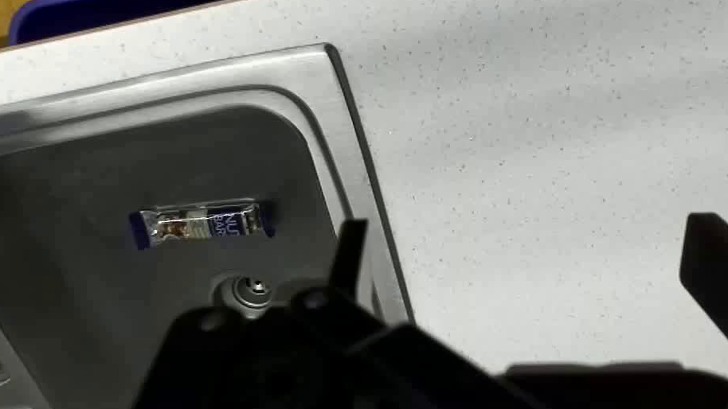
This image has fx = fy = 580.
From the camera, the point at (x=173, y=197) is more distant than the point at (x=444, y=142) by 204 mm.
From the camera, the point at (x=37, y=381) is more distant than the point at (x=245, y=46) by 220 mm.
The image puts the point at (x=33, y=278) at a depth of 676 mm.
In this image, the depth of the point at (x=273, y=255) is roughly 701 mm.
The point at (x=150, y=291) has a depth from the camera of 745 mm.
